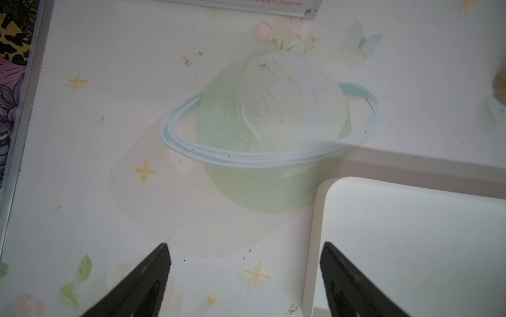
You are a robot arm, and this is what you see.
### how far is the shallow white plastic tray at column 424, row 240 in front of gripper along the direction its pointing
Close to 3.4 in.

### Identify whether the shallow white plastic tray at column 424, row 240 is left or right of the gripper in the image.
right

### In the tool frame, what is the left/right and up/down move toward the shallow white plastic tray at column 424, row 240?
Go 8.5 in to the right and 3.9 in down.

